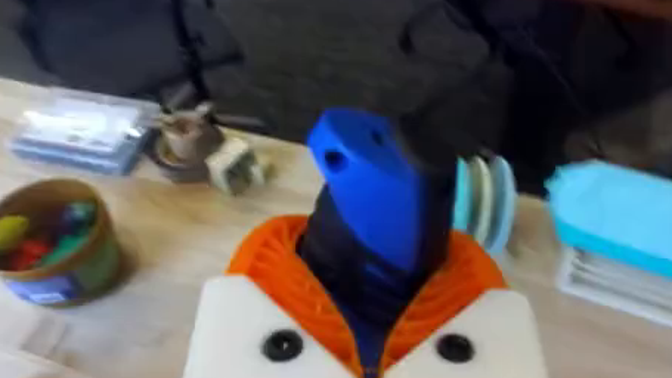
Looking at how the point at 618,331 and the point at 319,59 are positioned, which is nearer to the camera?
the point at 618,331

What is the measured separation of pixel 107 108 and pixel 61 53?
947 millimetres

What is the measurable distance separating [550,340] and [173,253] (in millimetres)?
473

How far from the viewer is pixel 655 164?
175.6 cm

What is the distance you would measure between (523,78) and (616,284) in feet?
3.67

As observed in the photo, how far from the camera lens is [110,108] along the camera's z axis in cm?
86.3

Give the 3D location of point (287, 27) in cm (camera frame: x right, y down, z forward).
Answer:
(-23.1, -77.2, 262.3)

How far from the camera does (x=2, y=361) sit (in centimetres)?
61.6

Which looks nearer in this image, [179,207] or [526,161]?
[179,207]

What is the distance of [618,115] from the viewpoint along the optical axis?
6.421ft

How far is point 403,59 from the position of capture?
2.40 meters

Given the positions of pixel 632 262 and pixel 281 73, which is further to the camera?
pixel 281 73

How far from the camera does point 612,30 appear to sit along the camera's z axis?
2.41 m

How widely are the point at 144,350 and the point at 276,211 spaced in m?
0.24

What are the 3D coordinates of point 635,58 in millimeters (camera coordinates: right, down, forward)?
(1261, -550, 2249)

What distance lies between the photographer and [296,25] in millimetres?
2630

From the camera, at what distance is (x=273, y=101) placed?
7.426 ft

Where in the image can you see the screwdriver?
(378, 225)
